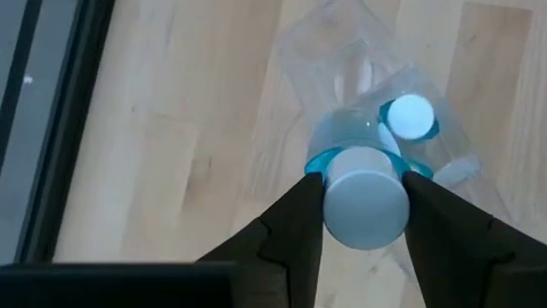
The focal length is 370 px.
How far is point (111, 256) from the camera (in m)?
0.306
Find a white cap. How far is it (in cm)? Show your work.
Location: (409, 116)
Edges: (399, 98), (423, 135)
Size in the image = √((423 - 399)² + (135 - 98)²) = 44 px
Real size ≈ 2.2 cm
Distance = focal length · real size / size in the image = 370 · 2.2 / 44 = 18.5 cm
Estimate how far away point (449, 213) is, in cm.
7.6
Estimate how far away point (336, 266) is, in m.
0.273
